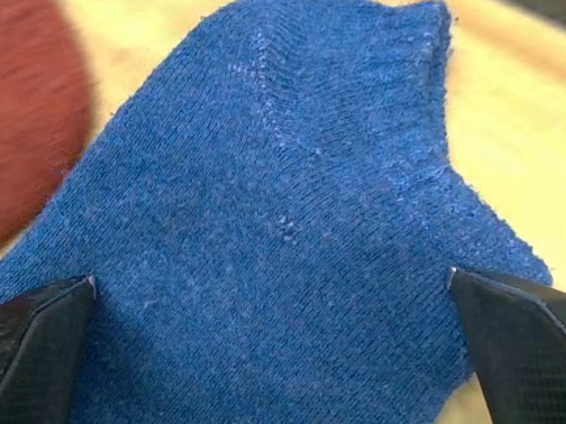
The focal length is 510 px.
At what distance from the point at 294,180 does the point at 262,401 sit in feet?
0.14

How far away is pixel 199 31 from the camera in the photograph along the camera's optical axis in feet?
0.40

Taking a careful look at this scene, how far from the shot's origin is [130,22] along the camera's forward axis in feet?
0.48

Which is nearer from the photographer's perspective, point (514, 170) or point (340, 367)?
point (340, 367)

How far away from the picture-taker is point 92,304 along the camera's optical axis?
9.5 cm

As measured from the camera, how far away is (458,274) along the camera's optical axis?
100 millimetres

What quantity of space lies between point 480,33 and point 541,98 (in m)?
0.03

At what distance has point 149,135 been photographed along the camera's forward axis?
4.40 inches

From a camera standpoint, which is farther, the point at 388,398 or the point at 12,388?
the point at 388,398

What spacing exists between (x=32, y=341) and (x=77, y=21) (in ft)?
0.35

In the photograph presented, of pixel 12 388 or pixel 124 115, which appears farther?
pixel 124 115

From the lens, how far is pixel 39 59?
133mm

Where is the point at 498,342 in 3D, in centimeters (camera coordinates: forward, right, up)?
(8.7, 3.6, -2.2)

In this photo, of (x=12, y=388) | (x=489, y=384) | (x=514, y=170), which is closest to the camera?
(x=12, y=388)

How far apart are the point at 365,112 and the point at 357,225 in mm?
28

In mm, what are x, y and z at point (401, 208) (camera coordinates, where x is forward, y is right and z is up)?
(109, 24, 1)

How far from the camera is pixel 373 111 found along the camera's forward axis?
0.12m

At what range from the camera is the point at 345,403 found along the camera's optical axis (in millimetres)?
96

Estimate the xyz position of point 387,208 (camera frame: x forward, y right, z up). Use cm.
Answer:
(10.9, 2.2, 0.1)

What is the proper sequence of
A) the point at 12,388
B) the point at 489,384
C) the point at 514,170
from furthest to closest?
the point at 514,170
the point at 489,384
the point at 12,388

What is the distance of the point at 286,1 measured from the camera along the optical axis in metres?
0.13

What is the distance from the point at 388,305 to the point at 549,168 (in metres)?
0.06

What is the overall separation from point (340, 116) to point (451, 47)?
0.05 metres
